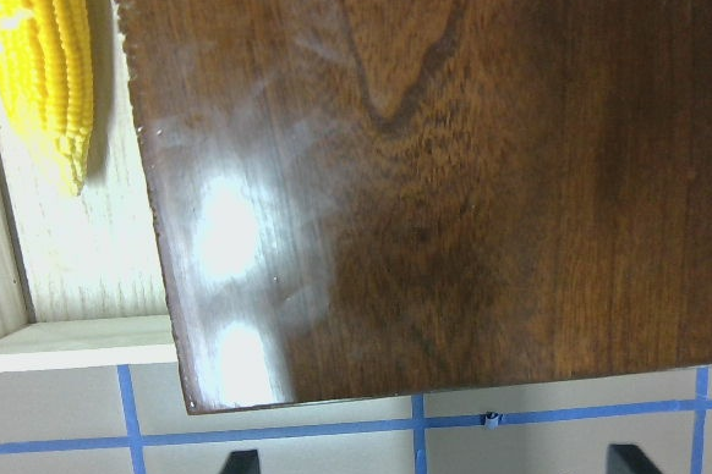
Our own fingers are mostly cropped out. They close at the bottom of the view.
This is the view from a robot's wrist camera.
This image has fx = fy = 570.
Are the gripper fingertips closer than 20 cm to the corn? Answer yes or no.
No

